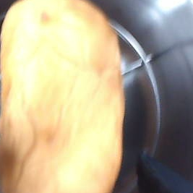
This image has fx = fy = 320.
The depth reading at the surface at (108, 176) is 0.117 m.
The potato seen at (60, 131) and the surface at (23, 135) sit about 0.013 m from each other.
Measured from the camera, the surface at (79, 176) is 0.112 m away.
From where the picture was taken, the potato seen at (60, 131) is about 0.110 m away.
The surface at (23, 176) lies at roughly 0.113 m from the camera.
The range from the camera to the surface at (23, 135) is 0.110 m.
